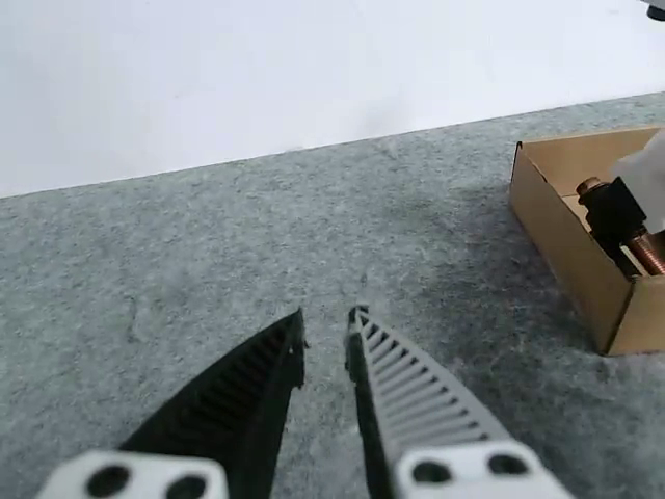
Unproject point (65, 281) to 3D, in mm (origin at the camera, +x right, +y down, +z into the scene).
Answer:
(-187, 22, 330)

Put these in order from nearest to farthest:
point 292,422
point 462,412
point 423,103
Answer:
point 462,412, point 292,422, point 423,103

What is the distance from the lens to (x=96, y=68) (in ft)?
1.27

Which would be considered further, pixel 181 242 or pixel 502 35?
pixel 502 35

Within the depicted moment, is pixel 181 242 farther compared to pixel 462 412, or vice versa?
pixel 181 242

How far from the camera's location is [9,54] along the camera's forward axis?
369 mm

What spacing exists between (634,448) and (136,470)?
0.21 metres

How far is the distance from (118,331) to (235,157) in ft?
0.71

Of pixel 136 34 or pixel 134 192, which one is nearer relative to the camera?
pixel 136 34

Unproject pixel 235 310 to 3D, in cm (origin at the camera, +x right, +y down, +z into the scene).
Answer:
(-6.0, 3.7, 29.0)

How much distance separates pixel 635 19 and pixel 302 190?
1.155 ft

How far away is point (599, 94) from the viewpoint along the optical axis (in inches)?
18.69

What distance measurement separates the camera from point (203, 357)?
26.3 centimetres

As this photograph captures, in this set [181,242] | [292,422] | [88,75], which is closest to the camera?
[292,422]

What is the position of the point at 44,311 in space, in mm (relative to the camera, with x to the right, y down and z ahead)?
(-188, 40, 307)

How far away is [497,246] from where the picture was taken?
31.4 cm

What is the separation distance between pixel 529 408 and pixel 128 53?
38.5 centimetres

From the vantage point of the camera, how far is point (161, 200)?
1.327ft

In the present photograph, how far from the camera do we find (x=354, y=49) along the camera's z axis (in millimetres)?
410

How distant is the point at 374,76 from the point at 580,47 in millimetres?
199

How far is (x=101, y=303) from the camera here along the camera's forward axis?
308 millimetres

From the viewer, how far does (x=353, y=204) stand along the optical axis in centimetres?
37.2

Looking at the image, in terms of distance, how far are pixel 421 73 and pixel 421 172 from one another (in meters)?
0.10
